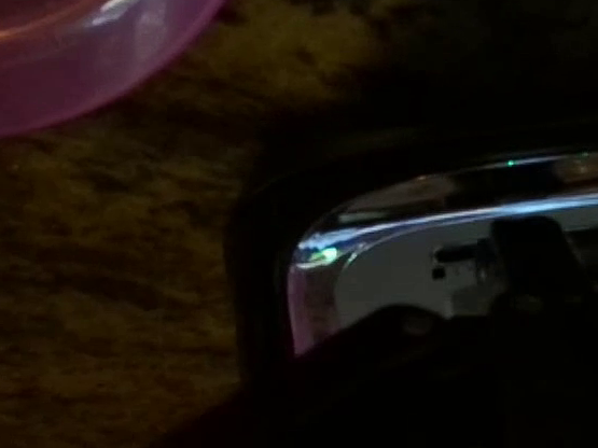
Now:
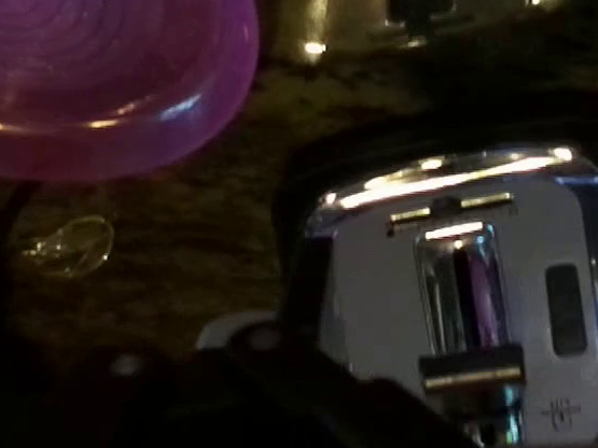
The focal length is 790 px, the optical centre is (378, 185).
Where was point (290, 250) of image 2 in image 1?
[264, 294]
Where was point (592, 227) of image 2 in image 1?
out of view
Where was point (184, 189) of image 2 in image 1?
[85, 191]
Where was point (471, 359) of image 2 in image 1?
out of view
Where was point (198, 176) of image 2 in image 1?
[111, 171]
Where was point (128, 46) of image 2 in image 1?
out of view
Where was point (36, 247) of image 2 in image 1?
out of view
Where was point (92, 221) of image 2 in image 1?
out of view
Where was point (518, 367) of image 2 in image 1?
out of view
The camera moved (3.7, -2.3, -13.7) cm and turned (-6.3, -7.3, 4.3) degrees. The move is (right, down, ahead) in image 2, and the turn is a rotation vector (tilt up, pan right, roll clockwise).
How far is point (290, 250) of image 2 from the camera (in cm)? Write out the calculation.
In image 1: (264, 294)
Lens distortion: small
With the camera's turn undone = (264, 294) rotated by (6.3, 7.3, -4.3) degrees = (371, 210)
Disparity in x = 371 - 290 = 81 px
Pixels from centre = 371 - 378 = -7 px
Depth = (focal length * move right - pixels from centre * move ahead) / disparity = (790 * 3.7 - (-7) * (-13.7)) / 81 = (2923 - 95.9) / 81 = 2827.1 / 81 = 34.9 cm
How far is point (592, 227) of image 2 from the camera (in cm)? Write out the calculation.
In image 1: out of view, so can't triangulate
Depth by eye ~ 31.5 cm
